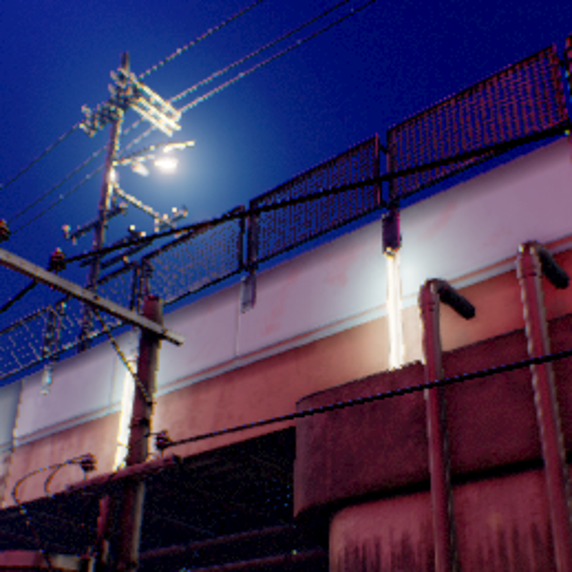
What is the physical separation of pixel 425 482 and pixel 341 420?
1305 millimetres

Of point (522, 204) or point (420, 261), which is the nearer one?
point (522, 204)

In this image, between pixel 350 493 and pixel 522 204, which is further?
pixel 522 204

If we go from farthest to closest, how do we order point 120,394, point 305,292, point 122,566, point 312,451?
point 120,394 > point 305,292 > point 312,451 > point 122,566

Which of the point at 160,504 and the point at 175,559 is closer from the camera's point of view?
the point at 160,504

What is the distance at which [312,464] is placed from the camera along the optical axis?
7397mm

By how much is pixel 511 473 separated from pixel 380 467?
1369mm

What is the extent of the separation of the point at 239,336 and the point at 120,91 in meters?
9.59

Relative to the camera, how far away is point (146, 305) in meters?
7.62

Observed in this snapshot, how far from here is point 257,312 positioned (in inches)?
406

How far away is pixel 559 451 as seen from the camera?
18.0 feet

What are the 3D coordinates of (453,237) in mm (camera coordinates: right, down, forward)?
(2036, -543, 8482)

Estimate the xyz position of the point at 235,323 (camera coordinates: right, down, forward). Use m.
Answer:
(-0.71, 0.61, 10.55)

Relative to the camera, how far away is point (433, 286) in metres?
7.18

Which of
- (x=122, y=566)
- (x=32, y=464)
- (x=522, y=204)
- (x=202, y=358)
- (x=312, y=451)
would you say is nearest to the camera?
(x=122, y=566)

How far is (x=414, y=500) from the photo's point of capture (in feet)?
21.2

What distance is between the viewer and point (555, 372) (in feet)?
19.6

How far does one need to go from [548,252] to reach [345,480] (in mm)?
3061

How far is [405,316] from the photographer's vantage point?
27.9ft

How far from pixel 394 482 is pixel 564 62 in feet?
17.8

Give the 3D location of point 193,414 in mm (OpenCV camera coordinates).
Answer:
(-1323, 1923, 10379)

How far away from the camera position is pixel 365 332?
882 cm

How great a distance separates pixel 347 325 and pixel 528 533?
13.2ft
